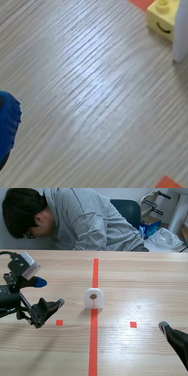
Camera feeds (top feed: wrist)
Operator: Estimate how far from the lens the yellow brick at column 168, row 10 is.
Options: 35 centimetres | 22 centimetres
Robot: 22 centimetres
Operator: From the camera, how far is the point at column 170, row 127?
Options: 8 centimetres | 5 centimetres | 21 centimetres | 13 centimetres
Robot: 21 centimetres
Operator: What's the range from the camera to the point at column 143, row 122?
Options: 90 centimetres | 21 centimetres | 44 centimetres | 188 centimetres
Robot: 21 centimetres
